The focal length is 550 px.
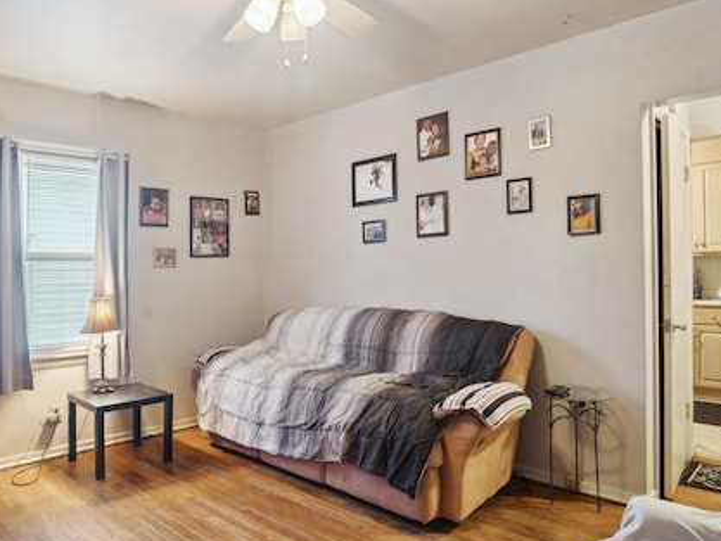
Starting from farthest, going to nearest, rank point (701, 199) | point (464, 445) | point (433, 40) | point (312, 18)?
point (701, 199) > point (433, 40) > point (464, 445) > point (312, 18)

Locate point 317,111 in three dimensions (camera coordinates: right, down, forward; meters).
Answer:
(-0.35, -1.24, 4.36)

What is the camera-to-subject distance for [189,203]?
4.28m

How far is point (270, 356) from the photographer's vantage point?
389 cm

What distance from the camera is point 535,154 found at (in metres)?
3.28

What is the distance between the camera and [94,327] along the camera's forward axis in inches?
133

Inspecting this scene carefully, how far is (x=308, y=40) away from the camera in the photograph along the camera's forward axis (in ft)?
9.86

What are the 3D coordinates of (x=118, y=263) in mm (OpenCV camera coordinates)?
(-1703, -46, 3738)

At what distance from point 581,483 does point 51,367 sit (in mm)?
3335

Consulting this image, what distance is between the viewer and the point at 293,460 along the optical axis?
10.4ft

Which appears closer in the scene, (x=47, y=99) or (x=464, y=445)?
(x=464, y=445)

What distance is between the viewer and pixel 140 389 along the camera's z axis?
3.53 metres

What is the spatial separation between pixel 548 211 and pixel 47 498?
10.5 feet

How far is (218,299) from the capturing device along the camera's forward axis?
447 centimetres

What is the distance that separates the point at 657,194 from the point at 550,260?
0.61 meters

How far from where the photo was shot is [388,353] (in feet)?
11.6

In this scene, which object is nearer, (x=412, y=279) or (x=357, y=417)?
(x=357, y=417)

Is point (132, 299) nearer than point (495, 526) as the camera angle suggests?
No

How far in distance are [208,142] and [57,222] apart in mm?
1357

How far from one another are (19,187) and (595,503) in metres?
3.82

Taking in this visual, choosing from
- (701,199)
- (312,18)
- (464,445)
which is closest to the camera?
(312,18)

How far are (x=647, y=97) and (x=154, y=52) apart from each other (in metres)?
2.60

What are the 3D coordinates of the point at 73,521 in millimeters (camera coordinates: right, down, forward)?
(-1423, 1241, 2562)
